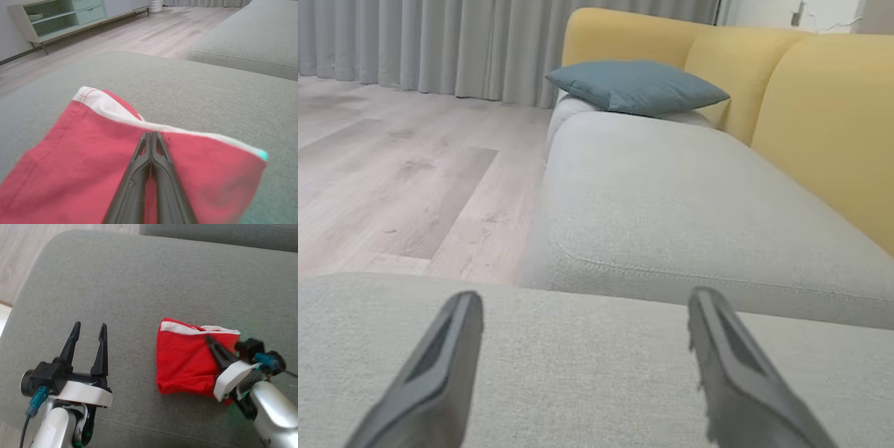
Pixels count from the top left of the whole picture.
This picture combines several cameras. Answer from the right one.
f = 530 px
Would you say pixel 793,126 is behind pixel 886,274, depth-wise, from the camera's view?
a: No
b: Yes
b
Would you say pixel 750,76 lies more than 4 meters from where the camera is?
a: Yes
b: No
b
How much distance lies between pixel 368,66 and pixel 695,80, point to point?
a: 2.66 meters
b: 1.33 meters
a
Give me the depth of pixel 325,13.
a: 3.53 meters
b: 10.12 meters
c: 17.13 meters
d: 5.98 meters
a
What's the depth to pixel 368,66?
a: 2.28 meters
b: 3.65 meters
b
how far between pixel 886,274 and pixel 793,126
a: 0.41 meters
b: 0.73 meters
b
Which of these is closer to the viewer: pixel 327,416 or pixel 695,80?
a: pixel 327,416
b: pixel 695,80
a
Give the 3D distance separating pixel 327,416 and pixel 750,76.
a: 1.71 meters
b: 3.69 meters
a
